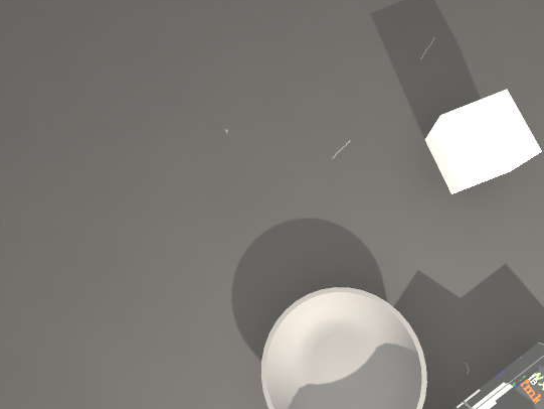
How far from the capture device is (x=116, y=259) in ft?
0.98

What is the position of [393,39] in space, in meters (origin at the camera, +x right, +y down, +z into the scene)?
(0.095, -0.128, 0.298)

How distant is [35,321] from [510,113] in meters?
0.35

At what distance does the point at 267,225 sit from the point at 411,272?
10.6 centimetres

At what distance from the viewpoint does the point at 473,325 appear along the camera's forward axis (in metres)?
0.25

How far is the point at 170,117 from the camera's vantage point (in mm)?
314

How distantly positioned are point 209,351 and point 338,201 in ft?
0.45

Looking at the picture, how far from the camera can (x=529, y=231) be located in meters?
0.26

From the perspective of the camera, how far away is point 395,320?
24.0 centimetres

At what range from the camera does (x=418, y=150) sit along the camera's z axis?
0.912ft

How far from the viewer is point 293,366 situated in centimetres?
25.7

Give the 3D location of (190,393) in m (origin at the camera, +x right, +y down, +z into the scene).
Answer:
(-0.055, 0.128, 0.270)

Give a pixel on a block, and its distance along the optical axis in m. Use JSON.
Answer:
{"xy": [481, 141], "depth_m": 0.229}

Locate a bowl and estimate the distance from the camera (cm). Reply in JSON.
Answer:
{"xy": [346, 372], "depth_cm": 25.3}

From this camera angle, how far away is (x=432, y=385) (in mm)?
247

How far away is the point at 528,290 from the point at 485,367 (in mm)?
58
